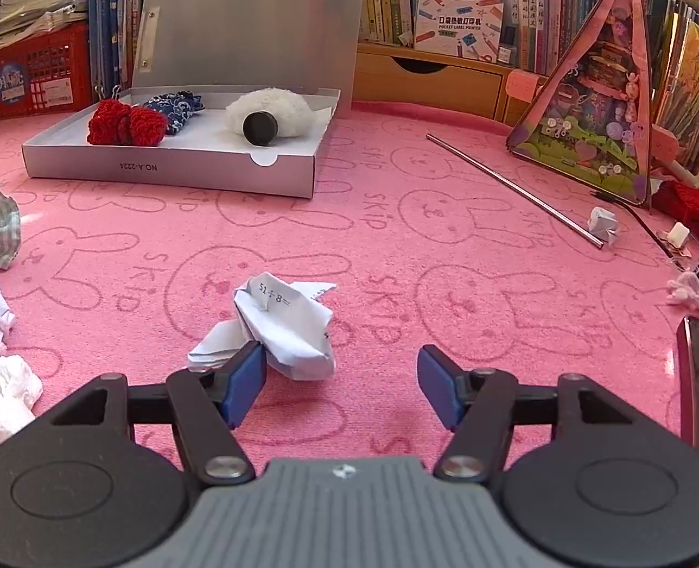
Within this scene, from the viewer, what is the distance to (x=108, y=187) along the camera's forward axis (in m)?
0.293

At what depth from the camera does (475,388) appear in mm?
95

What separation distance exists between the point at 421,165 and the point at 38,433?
1.227 ft

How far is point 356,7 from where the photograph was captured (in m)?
0.421

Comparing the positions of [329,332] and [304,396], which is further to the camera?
[329,332]

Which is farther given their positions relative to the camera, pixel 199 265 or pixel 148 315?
pixel 199 265

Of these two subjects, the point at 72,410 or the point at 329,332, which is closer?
the point at 72,410

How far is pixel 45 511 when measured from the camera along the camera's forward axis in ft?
0.128

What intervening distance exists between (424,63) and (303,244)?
14.64 inches

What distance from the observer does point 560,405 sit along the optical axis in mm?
75

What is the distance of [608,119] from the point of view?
0.355 metres

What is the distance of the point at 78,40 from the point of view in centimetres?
41.9

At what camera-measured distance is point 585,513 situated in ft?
0.142

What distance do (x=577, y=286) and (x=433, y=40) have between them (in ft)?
1.283

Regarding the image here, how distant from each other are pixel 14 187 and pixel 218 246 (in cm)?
25.6

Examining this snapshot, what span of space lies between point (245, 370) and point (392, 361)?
9.7 cm

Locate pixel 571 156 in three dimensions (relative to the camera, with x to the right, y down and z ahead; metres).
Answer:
(0.255, -0.141, 0.395)

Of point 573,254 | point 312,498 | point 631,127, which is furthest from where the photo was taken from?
point 631,127

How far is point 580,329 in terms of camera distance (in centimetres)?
21.6

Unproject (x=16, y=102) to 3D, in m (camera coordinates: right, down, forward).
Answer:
(-0.582, -0.300, 0.468)

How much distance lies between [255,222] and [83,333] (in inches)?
5.47

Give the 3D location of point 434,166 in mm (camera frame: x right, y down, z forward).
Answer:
(84, -115, 379)

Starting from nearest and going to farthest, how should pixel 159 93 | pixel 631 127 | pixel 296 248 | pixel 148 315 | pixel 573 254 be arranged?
pixel 148 315 → pixel 296 248 → pixel 573 254 → pixel 631 127 → pixel 159 93
